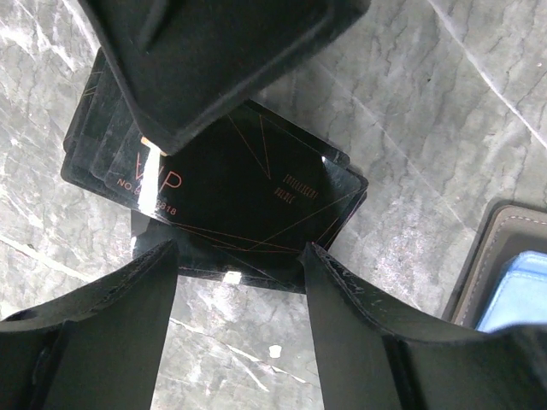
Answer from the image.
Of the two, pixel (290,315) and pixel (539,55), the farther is pixel (290,315).
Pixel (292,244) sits 0.15 meters from the camera.
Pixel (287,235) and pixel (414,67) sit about 0.08 meters from each other.
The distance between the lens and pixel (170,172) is 0.15 meters.
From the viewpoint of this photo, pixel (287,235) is 0.15 meters away.
